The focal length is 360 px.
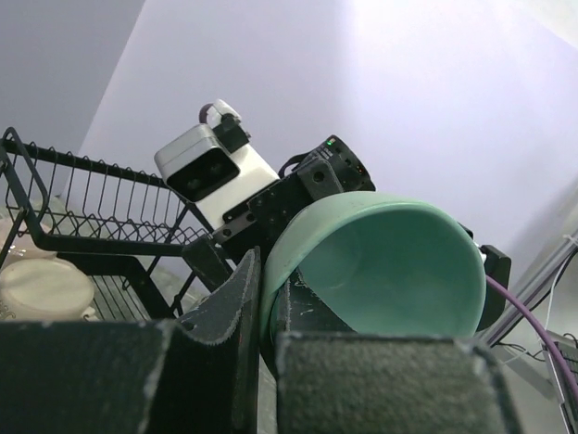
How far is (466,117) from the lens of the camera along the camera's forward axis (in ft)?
2.445

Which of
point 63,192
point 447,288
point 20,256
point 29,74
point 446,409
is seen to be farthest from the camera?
point 63,192

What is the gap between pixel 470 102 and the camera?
2.423ft

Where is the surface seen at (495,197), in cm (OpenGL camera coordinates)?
(44.0, 4.3, -76.8)

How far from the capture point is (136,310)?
2.156ft

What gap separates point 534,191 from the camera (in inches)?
29.68

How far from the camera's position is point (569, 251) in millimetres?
735

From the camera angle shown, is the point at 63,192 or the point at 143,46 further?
the point at 63,192

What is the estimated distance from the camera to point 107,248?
38.2 centimetres

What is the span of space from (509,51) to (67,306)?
871mm

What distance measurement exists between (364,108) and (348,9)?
0.197 metres

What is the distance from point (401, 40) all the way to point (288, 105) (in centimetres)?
26.1

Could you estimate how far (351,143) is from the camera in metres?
0.783

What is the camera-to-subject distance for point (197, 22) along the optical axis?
2.490ft

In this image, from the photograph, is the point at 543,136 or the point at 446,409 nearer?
the point at 446,409

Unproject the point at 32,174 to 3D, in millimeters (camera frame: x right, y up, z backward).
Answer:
(-268, 44, -375)

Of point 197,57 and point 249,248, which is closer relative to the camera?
point 249,248

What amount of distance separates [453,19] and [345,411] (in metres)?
0.853

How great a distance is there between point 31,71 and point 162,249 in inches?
17.90

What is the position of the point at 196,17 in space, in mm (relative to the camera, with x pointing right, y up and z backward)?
(-194, 420, -757)

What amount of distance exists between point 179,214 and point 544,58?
76.6 centimetres

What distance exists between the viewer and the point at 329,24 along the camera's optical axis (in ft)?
2.405

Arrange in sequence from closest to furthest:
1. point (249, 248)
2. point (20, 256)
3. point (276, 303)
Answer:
1. point (276, 303)
2. point (249, 248)
3. point (20, 256)
